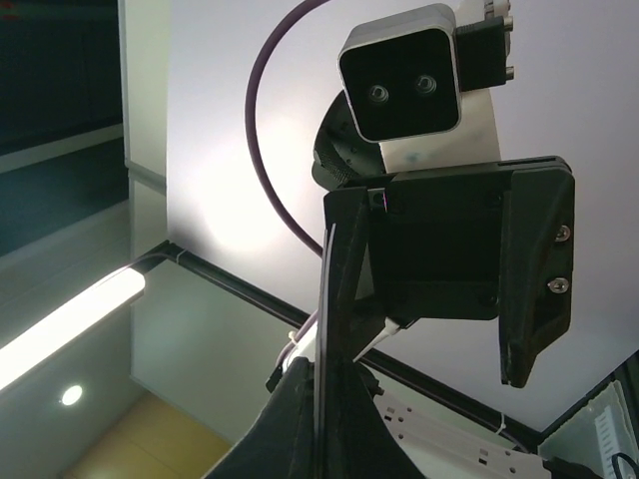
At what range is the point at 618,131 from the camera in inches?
19.10

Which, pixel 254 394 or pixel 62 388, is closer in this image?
pixel 254 394

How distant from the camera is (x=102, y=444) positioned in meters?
2.845

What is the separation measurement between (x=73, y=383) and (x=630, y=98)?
9.930 feet

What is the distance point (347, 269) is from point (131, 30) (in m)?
0.967

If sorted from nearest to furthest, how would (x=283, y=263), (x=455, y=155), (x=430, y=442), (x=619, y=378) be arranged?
(x=455, y=155)
(x=430, y=442)
(x=619, y=378)
(x=283, y=263)

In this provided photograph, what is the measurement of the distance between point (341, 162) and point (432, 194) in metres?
0.102

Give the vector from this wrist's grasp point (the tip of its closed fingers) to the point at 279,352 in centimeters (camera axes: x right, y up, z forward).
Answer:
(-10.6, -26.8, 92.3)

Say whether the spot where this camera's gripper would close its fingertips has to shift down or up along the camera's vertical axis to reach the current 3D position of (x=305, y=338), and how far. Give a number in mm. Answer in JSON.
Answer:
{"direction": "down", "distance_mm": 79}

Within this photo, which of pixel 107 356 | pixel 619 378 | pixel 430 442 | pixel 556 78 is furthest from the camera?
pixel 107 356

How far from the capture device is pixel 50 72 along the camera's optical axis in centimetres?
184.7

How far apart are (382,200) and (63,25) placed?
7.512 feet

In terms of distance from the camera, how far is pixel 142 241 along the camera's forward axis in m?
1.218

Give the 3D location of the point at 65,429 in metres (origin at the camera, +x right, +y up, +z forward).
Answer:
(-1.665, -1.261, 2.534)

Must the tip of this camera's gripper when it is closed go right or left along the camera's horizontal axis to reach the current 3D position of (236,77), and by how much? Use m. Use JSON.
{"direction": "left", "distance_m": 0.142}

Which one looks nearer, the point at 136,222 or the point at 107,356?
the point at 136,222

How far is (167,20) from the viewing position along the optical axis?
26.10 inches

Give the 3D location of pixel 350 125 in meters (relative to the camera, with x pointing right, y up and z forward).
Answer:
(0.020, 0.070, 0.244)

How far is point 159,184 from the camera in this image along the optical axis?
1060 millimetres

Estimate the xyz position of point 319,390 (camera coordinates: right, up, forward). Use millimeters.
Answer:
(0, -32, 80)

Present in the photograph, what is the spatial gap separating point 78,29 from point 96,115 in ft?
1.407

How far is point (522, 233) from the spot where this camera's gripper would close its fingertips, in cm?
7.7

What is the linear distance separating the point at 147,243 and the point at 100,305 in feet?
1.605

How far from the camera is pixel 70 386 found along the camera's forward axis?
2467 millimetres

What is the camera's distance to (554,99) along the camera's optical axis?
49.8 centimetres

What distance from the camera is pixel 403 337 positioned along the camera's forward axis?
0.785m
